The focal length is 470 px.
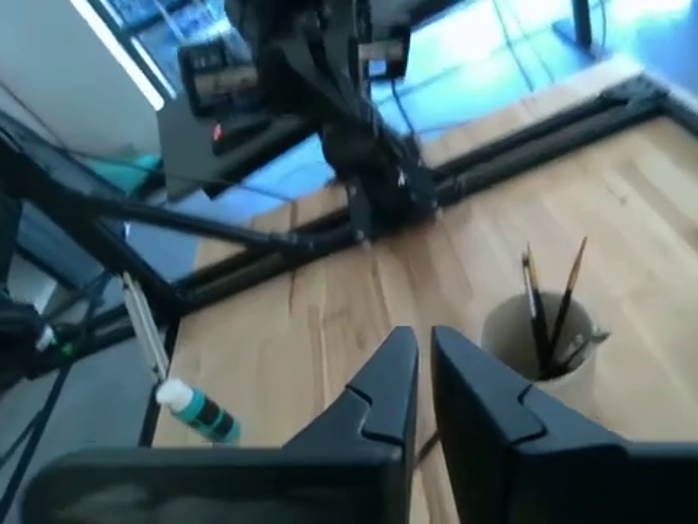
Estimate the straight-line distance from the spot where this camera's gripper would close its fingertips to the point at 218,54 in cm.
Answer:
29.9

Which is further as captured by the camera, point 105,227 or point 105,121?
point 105,121

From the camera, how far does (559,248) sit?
0.499 m

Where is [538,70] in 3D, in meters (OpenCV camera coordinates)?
(0.986, -0.991, 2.351)

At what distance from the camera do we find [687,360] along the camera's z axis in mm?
364

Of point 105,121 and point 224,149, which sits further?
point 105,121

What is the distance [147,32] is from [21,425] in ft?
8.128

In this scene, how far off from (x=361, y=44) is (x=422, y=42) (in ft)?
10.620

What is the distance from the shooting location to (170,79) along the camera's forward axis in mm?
3395

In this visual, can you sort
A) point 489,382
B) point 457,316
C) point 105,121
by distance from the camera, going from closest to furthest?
point 489,382, point 457,316, point 105,121

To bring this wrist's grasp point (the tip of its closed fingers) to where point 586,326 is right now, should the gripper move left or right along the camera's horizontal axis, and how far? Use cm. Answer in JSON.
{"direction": "right", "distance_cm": 14.7}

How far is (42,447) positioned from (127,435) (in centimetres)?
46.3

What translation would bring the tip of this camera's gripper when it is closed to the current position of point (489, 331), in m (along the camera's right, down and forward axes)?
(0.089, 0.034, 0.242)

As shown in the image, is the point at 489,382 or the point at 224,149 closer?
the point at 489,382

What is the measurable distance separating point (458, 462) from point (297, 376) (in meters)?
0.482

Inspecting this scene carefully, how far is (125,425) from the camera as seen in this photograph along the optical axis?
6.110 ft

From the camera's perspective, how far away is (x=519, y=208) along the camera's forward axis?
0.567m

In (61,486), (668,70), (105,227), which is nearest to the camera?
(61,486)

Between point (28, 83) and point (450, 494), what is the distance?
148.38 inches

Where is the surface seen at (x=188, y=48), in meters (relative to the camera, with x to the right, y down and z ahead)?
(-0.108, -0.145, 0.326)

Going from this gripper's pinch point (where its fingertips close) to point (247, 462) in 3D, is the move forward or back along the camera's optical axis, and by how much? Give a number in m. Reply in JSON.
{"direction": "back", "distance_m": 0.074}

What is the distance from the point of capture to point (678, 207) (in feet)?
1.527

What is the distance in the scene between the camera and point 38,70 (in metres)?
3.134

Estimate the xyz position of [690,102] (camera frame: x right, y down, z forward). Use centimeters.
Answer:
(41.8, -19.5, 53.9)

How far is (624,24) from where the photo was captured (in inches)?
90.31

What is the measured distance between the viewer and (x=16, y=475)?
1949 mm

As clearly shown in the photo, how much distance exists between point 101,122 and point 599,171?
358.8cm
